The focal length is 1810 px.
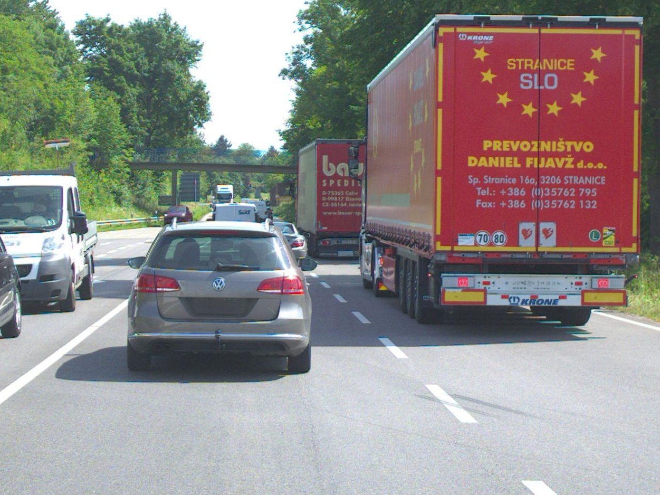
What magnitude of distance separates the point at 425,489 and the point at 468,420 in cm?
358

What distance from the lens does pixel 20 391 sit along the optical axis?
15286mm

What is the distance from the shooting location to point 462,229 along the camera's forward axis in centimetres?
2170

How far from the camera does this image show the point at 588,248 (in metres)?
21.9

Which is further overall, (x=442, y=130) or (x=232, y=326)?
(x=442, y=130)

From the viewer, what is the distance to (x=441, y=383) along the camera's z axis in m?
16.7

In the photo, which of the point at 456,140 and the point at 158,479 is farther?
the point at 456,140

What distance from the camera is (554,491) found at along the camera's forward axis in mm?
10229

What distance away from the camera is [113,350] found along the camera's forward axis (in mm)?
20093

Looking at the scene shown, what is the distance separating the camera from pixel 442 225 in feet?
76.8

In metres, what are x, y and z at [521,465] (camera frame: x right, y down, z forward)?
(1.21, 1.36, 11.43)

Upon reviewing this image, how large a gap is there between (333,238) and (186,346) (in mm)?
42574

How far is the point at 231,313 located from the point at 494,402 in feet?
8.41

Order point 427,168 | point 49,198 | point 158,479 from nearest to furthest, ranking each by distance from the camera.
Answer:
point 158,479 → point 427,168 → point 49,198

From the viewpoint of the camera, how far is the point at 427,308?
26.7 meters

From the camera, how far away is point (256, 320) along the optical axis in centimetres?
1610

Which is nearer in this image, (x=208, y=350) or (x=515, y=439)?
(x=515, y=439)

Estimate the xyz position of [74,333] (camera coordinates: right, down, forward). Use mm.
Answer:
(-3209, 1073, 22653)

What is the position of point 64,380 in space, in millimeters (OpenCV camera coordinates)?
(-2420, 1202, 16433)

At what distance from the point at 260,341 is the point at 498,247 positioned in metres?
6.68

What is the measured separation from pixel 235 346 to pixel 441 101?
8.59 metres

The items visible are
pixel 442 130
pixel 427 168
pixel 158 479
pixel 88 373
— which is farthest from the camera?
pixel 427 168

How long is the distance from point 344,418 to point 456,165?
8182 millimetres
